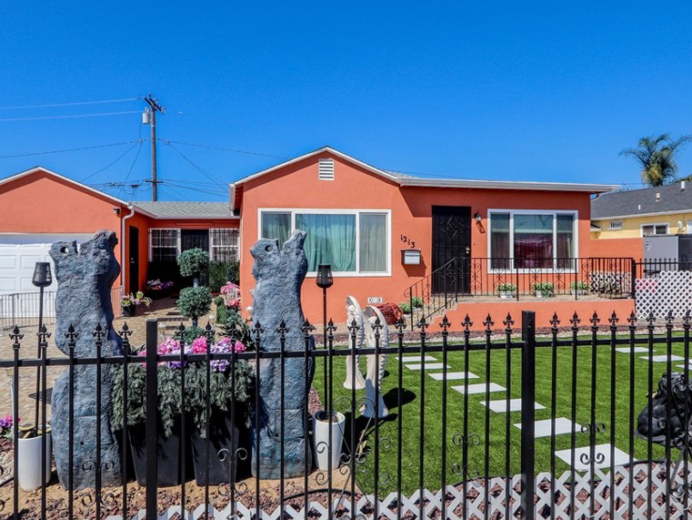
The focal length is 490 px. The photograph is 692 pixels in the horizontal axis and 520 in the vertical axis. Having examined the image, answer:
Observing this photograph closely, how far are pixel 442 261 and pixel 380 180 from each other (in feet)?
9.15

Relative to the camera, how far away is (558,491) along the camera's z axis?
3.46 m

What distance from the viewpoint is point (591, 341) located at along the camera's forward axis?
10.1 feet

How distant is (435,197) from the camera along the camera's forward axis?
1344 cm

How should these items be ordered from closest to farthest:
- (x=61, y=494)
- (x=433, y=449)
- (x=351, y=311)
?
(x=61, y=494)
(x=433, y=449)
(x=351, y=311)

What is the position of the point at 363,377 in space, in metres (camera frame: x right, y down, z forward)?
(0.24, 1.67, 6.94)

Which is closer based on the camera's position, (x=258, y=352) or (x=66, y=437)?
(x=258, y=352)

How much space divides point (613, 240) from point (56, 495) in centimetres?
1777

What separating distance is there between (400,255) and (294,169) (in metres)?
3.56

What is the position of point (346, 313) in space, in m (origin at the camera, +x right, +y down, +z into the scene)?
(-0.02, 1.41, 12.77)

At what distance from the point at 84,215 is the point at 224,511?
508 inches

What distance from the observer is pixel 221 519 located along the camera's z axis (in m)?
2.89

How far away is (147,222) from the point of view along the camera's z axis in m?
18.0

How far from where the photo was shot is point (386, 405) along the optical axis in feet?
19.8

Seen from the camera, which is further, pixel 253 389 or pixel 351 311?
pixel 351 311

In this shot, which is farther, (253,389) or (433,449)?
(433,449)

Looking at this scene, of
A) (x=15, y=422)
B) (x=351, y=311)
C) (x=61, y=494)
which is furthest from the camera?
(x=351, y=311)

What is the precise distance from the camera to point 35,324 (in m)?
12.4

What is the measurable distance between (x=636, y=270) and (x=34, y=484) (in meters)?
14.3

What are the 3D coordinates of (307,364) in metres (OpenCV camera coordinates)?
(-0.28, 0.76, 3.51)

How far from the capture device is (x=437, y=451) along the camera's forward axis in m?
4.70

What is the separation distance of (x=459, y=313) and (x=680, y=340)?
817cm

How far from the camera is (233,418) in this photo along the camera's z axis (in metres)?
2.66
